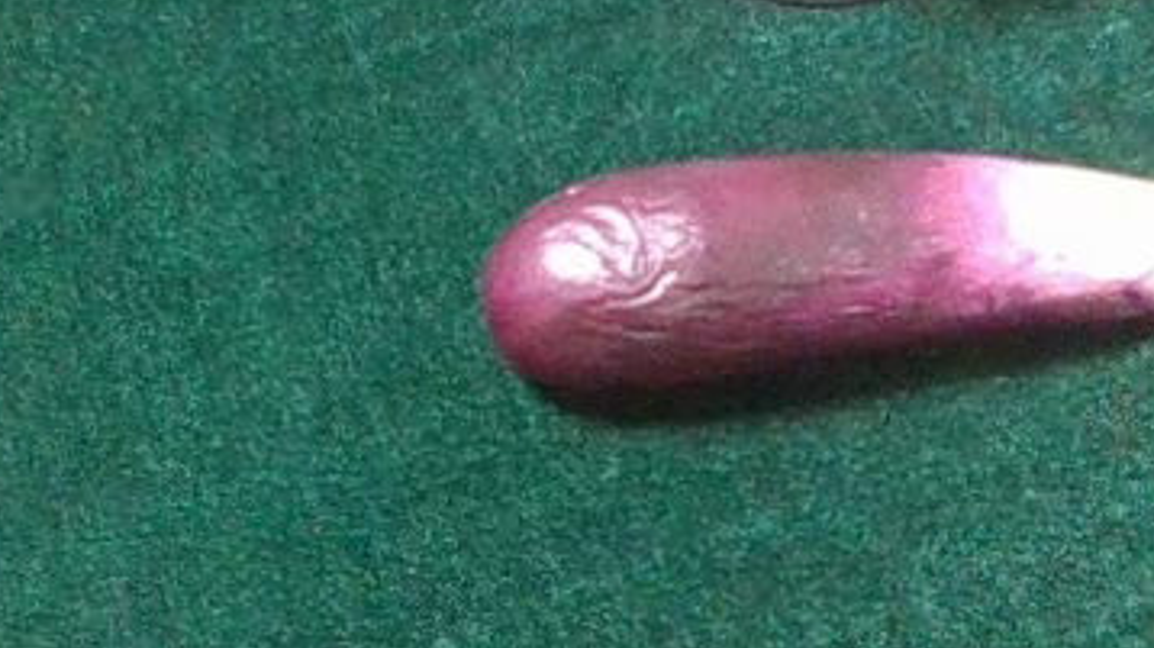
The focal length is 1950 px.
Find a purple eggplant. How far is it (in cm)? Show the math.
Location: (868, 265)
Opposite edges: (898, 156), (923, 348)
Apparent size = sqrt((923 - 898)**2 + (348 - 156)**2) = 194 px
Physical size ~ 3.8 cm
Distance from the camera = focal length * physical size / apparent size = 1950 * 3.8 / 194 = 38.2 cm
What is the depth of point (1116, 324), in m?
0.407
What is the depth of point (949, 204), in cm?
38.3
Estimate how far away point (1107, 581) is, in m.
0.378
